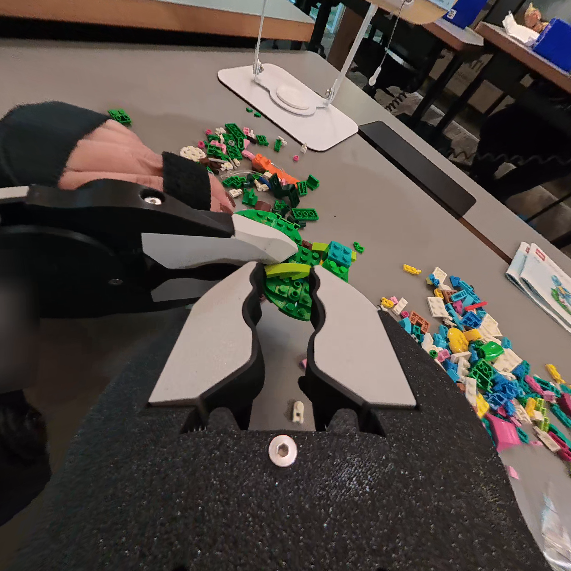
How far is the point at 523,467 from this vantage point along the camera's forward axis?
21.8 centimetres

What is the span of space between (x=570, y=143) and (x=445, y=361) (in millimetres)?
1580

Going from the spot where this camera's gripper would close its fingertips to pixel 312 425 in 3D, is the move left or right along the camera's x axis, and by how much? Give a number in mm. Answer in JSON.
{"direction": "right", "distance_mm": 20}

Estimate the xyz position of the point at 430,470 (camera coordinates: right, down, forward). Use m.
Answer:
(0.028, 0.036, 0.047)

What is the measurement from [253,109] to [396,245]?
12.00 inches

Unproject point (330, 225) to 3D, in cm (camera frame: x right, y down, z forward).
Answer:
(5.6, -7.5, 30.0)

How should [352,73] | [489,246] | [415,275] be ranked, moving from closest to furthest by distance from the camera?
1. [415,275]
2. [489,246]
3. [352,73]

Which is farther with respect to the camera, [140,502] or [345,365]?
[345,365]

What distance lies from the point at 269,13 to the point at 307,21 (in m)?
0.104

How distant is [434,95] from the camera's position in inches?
60.81

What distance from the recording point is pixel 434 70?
278.3 cm

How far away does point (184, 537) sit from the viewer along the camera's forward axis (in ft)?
0.127

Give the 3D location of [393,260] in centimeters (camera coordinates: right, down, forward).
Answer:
(13.6, -3.2, 30.3)

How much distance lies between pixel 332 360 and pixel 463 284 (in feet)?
1.055

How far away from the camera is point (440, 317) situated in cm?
27.9

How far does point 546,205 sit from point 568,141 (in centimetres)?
206.8

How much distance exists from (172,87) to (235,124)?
4.26 inches

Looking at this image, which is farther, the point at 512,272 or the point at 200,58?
the point at 200,58

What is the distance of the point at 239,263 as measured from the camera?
139 mm

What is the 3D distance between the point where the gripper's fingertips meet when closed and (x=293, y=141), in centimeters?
31.1

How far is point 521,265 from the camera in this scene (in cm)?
37.7

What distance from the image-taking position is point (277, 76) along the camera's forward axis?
0.447 metres

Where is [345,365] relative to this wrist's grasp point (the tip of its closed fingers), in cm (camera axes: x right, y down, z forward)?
(1.8, 3.4, -7.1)

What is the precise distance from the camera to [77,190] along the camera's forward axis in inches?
3.44

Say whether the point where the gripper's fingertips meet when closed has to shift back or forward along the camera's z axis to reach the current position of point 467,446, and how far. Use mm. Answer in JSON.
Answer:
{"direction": "back", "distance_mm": 89}

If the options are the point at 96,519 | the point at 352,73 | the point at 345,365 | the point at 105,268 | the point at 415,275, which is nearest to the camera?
the point at 96,519

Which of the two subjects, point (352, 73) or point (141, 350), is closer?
point (141, 350)
